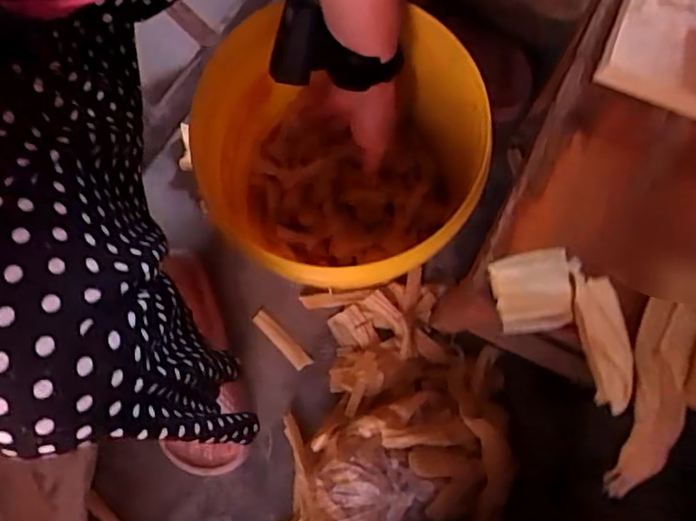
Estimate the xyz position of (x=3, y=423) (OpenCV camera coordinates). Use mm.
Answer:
(-146, 69, 252)

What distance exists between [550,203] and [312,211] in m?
0.407

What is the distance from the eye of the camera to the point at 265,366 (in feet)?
2.306

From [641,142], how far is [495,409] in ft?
1.373

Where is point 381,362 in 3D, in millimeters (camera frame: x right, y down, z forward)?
(38, 115, 674)

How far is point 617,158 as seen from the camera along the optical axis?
0.300m

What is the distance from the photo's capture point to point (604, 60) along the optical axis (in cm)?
29.9

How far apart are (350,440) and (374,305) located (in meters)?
0.156

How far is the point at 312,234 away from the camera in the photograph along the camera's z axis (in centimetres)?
65.0

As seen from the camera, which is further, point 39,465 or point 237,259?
point 237,259

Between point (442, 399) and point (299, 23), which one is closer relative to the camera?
point (299, 23)

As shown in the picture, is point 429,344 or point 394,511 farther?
point 429,344

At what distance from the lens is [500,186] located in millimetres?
644

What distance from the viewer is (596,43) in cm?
30.9

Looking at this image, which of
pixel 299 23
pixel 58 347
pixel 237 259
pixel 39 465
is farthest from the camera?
pixel 237 259

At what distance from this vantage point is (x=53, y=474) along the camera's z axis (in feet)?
1.965

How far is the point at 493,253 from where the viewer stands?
0.291 metres

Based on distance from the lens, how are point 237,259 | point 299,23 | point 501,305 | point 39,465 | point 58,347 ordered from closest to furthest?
point 58,347 < point 501,305 < point 299,23 < point 39,465 < point 237,259

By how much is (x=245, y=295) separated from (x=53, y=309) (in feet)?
1.497

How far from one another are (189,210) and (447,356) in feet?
1.176

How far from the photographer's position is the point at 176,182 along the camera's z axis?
740mm

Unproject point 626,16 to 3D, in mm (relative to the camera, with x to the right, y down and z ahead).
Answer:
(137, -120, 294)

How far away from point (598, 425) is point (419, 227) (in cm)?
25.4
